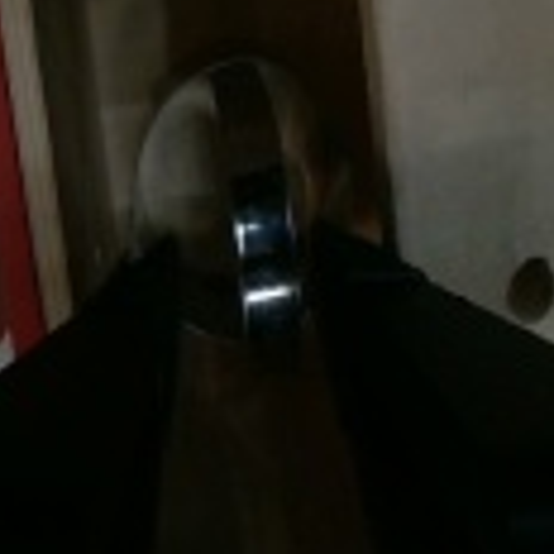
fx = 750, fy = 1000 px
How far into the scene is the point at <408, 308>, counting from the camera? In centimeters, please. Roughly 10.6 centimeters.
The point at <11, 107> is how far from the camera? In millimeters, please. Roughly 119 millimeters.
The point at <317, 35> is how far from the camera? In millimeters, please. Roughly 216 millimeters.
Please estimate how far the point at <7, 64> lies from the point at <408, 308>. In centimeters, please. Roughly 7.0 centimeters.
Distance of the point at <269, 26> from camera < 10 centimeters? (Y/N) N.
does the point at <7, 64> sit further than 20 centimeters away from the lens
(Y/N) N.
